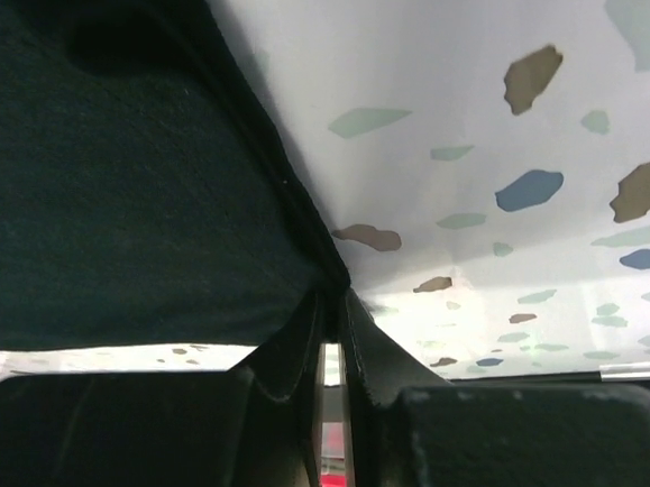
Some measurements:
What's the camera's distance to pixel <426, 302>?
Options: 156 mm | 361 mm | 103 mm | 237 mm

156 mm

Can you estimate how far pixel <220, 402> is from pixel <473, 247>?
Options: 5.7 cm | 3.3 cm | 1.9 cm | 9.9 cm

9.9 cm

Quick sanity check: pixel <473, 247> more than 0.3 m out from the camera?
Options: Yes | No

No

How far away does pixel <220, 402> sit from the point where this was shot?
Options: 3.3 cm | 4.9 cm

3.3 cm

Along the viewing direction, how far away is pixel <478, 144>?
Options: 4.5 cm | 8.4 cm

8.4 cm

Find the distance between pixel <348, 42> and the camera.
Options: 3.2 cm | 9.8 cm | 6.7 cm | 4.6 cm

6.7 cm

